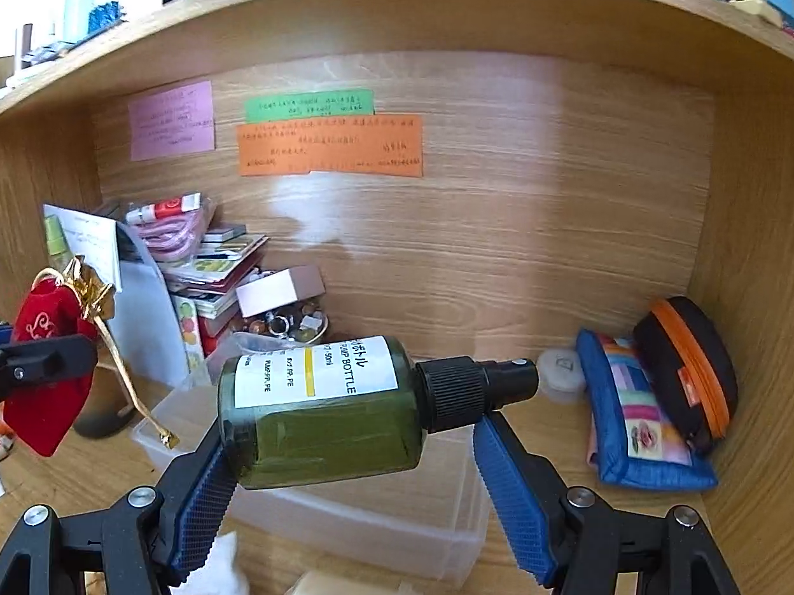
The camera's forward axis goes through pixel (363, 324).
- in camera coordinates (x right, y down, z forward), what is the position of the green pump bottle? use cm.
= (-0.5, 2.2, 9.4)
